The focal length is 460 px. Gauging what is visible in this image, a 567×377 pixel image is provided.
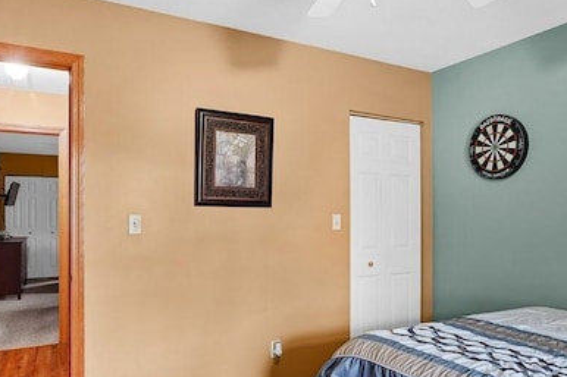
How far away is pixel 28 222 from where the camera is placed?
8.88m

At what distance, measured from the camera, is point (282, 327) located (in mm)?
3040

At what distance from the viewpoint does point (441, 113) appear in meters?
3.68

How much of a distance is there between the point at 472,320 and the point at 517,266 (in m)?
0.99

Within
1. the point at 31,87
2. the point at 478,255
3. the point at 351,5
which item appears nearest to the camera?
the point at 351,5

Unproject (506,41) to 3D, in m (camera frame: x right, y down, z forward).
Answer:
(1.49, -0.97, 3.11)

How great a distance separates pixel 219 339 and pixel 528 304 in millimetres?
2036

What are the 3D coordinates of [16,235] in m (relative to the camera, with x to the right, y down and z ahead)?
(-4.83, 0.89, 8.63)

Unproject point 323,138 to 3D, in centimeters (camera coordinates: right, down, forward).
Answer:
(29, -34, 329)

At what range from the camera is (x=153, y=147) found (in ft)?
9.01

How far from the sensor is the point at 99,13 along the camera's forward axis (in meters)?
2.67

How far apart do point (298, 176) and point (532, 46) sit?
1737 mm

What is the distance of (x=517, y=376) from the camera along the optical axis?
143 centimetres

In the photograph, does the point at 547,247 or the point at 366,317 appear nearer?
the point at 547,247

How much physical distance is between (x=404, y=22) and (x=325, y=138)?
895 millimetres

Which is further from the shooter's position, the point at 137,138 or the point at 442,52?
the point at 442,52

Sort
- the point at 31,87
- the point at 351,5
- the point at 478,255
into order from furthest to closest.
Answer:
the point at 31,87, the point at 478,255, the point at 351,5

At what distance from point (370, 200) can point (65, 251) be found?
98.5 inches

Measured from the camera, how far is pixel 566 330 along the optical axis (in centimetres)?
204

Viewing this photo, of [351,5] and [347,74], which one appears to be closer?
[351,5]

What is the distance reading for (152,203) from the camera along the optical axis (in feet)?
8.92

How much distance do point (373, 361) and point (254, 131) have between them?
1.72 metres

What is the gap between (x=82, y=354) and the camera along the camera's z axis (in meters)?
2.46
